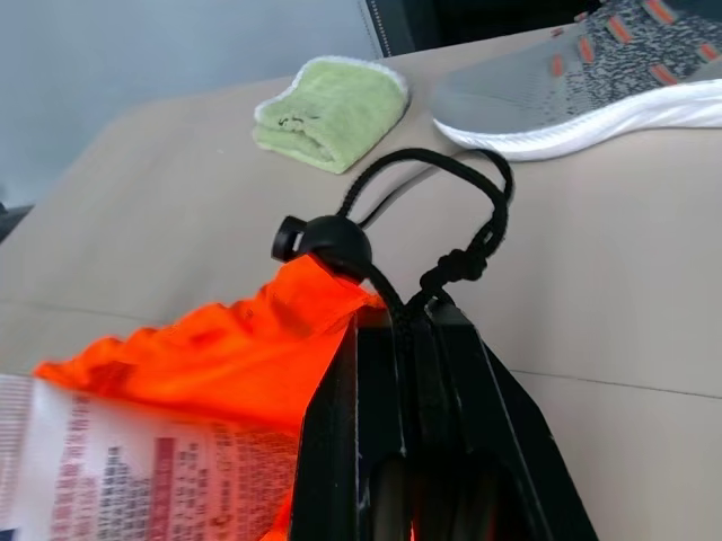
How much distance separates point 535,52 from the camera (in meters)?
0.348

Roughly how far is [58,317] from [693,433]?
0.542 metres

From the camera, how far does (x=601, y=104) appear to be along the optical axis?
317 millimetres

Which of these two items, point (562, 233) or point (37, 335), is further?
point (37, 335)

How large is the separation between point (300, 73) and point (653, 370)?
1.437 feet

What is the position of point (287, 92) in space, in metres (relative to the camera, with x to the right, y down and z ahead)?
(-0.075, -0.195, 0.488)

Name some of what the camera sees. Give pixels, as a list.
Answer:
- white tube [123, 458]

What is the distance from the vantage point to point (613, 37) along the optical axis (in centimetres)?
29.9

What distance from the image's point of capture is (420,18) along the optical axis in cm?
68.7

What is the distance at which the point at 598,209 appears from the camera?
1.024 ft

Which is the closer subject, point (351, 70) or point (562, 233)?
point (562, 233)

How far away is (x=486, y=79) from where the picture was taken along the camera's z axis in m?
0.367

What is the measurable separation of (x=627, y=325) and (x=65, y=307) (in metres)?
0.515

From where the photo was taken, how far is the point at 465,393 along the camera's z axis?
6.5 centimetres

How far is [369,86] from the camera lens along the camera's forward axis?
1.445 feet

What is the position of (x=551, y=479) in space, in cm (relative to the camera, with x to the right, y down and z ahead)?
(2.6, 2.7, 5.7)

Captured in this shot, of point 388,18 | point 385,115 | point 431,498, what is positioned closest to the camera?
point 431,498

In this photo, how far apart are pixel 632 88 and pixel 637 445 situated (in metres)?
0.237
